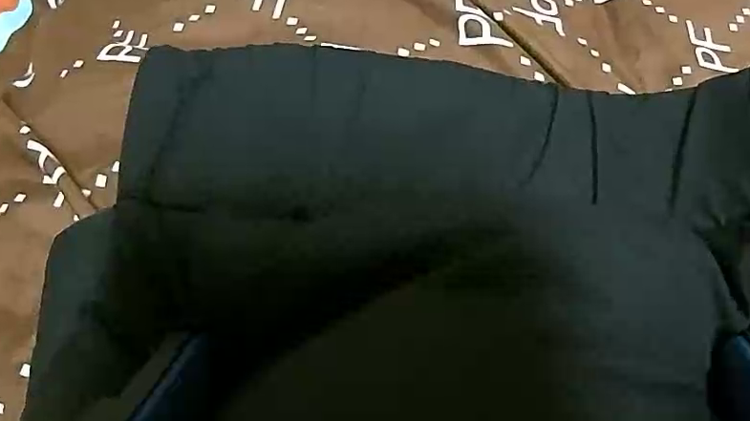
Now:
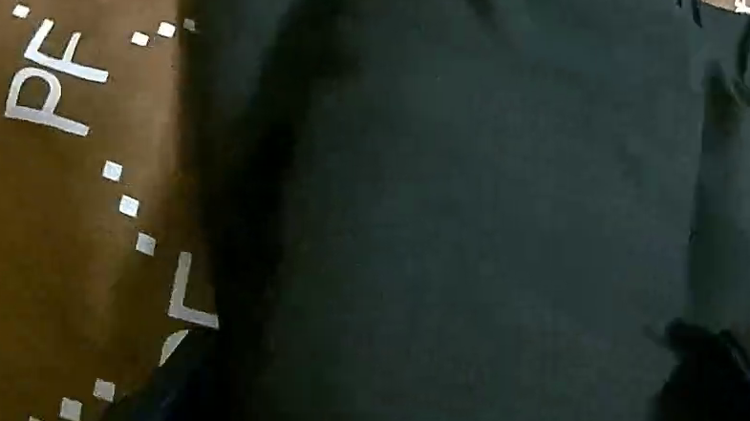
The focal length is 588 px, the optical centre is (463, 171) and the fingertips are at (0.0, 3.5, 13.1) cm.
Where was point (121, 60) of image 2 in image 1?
[12, 392]
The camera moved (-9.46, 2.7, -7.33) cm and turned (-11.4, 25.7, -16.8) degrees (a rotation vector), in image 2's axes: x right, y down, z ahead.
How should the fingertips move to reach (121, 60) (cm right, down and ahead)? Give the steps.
In image 1: (12, 392)
Lens distortion: too large to triangulate
Depth by eye ≈ 13.2 cm
Right of the camera ≈ -8.9 cm
Down from the camera ≈ -2.9 cm
Offset = (right, down, depth) − fingertips = (-8.9, -2.9, 13.2) − (0.0, 3.5, 13.1) = (-8.9, -6.4, 0.1) cm
Would closing now pinch that exact spot? no
